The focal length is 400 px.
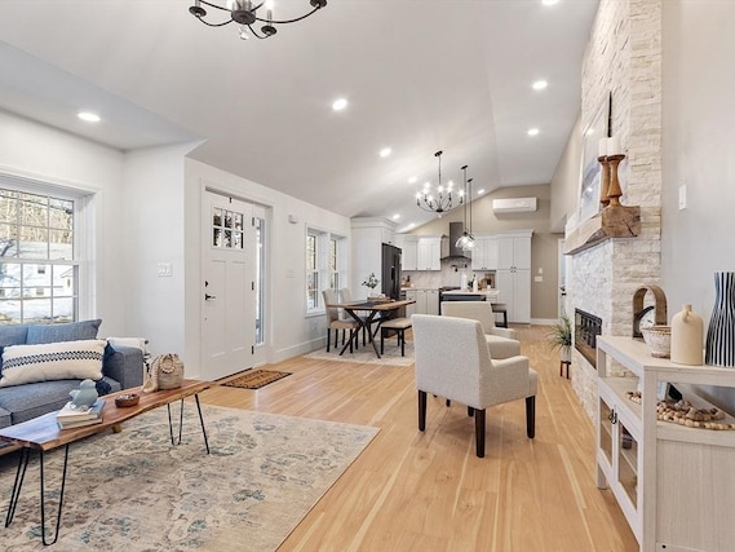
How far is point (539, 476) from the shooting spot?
92.5 inches

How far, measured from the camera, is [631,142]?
2.67 m

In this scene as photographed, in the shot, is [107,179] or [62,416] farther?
[107,179]

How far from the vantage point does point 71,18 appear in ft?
7.81

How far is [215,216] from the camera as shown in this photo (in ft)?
14.9

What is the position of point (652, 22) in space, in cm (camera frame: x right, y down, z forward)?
(183, -162, 260)

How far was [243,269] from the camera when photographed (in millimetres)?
4960

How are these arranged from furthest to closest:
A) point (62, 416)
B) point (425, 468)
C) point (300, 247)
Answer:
point (300, 247) > point (425, 468) > point (62, 416)

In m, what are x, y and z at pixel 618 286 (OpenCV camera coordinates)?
(1.65, 0.07, 2.68)

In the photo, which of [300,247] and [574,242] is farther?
[300,247]

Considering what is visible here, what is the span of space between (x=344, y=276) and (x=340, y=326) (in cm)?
192

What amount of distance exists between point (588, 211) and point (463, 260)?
695 cm

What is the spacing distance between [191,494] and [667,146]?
134 inches

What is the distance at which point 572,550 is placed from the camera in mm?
1709

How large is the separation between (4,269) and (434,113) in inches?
188

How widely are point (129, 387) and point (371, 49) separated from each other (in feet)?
11.3

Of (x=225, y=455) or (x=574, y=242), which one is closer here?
(x=225, y=455)

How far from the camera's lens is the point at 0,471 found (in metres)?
2.37

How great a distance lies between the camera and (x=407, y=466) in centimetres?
248

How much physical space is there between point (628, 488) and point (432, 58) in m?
3.83

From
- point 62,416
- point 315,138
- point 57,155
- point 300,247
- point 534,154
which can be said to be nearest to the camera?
point 62,416

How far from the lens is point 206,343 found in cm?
433

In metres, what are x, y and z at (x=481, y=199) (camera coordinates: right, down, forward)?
(2.98, -2.00, 10.64)
